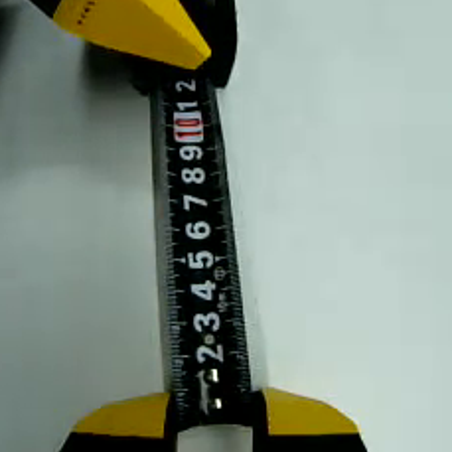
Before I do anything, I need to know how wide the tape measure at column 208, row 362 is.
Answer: 0.022 metres
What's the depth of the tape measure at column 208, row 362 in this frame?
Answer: 0.108 metres
